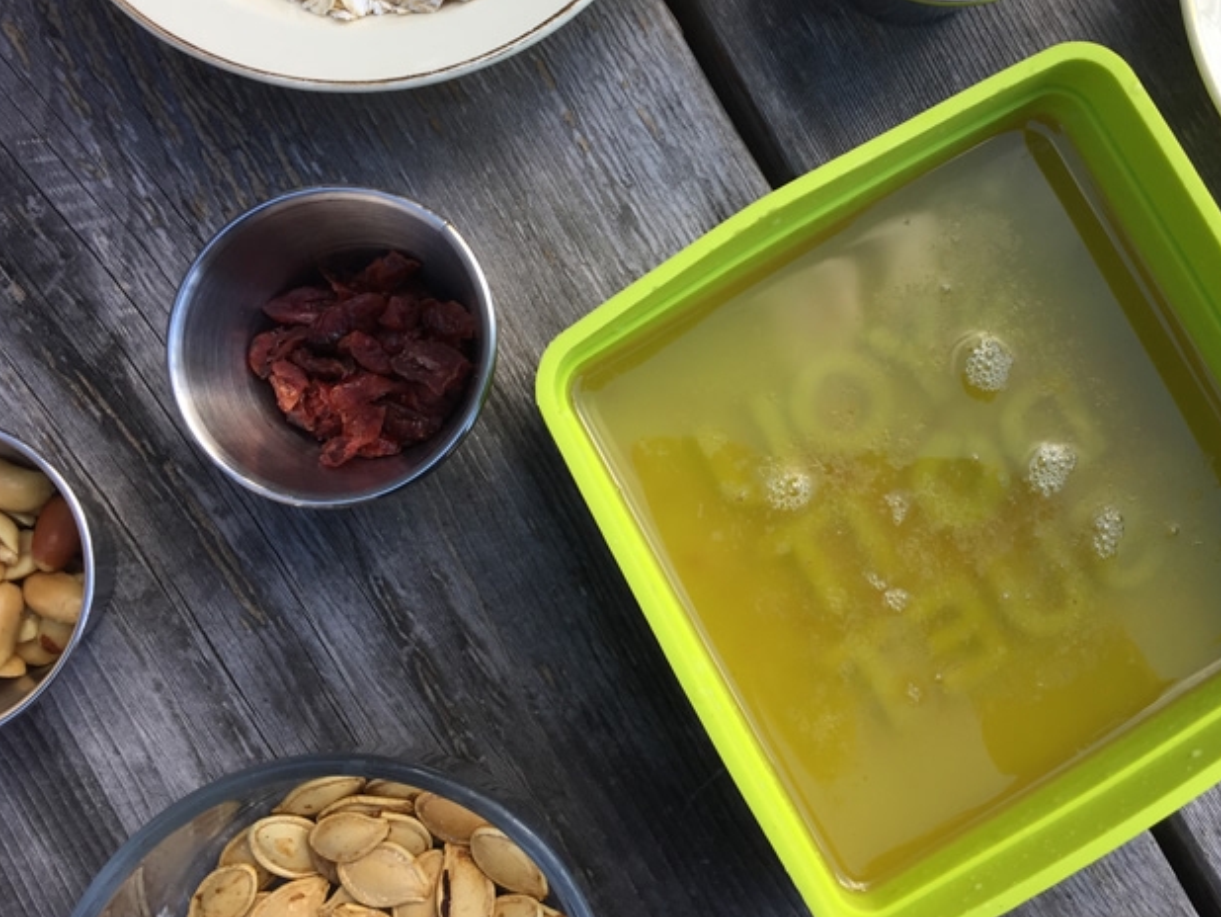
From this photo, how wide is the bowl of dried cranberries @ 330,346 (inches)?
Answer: 3 inches
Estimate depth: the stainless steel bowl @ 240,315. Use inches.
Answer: 12 inches
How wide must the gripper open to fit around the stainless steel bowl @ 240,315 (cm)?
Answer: 7 centimetres
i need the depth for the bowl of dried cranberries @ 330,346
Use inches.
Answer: 12 inches
